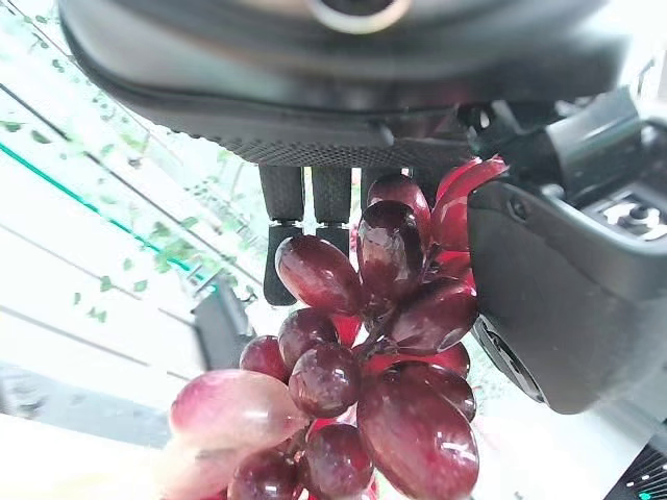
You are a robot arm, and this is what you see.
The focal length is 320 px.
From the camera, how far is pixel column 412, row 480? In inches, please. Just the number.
2.9
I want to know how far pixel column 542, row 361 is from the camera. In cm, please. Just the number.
7.3
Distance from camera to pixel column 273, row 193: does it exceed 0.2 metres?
No
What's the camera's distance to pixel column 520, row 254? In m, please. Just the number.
0.062
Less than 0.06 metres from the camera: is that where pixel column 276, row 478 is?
No
